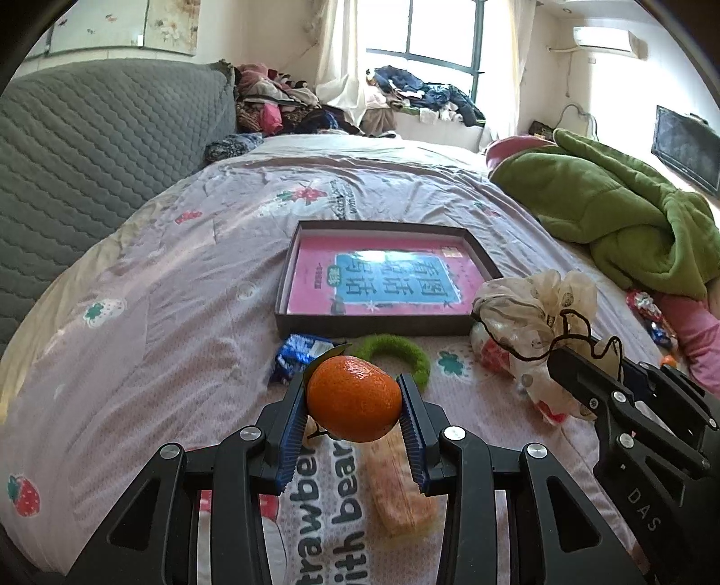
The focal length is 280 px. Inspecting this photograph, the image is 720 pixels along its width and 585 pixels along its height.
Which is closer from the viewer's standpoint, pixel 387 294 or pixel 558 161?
pixel 387 294

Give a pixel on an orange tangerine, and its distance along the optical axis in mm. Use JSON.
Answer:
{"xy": [354, 398], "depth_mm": 94}

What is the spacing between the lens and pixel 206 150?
1008 millimetres

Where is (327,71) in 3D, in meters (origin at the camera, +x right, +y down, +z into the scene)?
(-0.247, -2.058, 1.753)

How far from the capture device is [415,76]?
7.466 ft

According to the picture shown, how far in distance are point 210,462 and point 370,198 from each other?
2.029ft

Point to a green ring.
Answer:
[401,349]

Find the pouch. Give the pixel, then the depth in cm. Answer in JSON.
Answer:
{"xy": [533, 315], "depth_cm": 12.2}

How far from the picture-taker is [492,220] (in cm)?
56.8

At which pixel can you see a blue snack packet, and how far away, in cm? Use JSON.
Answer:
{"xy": [295, 353], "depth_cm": 25.6}

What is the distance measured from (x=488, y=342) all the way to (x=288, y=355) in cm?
19.7

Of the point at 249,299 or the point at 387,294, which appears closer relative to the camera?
the point at 249,299

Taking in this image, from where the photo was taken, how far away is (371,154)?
1.050m

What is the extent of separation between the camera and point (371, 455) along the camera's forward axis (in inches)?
7.00

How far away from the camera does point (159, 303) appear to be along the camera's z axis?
312 millimetres

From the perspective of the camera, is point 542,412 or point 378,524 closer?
point 378,524

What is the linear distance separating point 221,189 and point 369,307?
56.3 cm

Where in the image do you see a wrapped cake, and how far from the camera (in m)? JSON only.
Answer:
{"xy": [398, 491], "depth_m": 0.157}

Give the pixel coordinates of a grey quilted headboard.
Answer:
[90, 144]

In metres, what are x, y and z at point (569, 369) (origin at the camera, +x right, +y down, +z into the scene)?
(0.105, 0.030, 0.104)

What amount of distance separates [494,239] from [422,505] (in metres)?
0.515

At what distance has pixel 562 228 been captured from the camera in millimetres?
564

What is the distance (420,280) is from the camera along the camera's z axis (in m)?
0.389
